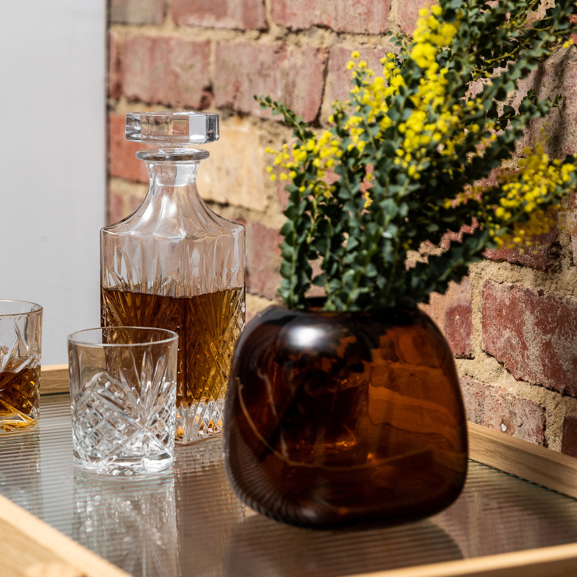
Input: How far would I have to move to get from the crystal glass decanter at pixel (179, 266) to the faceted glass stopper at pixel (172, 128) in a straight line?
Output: about 11.3 centimetres
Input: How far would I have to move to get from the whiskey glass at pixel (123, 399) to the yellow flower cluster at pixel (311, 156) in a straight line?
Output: about 23.8 centimetres
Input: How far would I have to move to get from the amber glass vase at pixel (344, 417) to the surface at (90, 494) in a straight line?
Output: about 19.7 centimetres
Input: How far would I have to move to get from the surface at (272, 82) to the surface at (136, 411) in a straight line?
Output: about 50.8 centimetres
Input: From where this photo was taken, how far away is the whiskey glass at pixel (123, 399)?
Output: about 99.5 centimetres
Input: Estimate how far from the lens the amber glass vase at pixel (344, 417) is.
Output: about 90.4 centimetres
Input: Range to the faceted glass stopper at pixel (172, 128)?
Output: about 107.3 centimetres
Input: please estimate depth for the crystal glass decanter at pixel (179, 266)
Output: about 106.3 centimetres
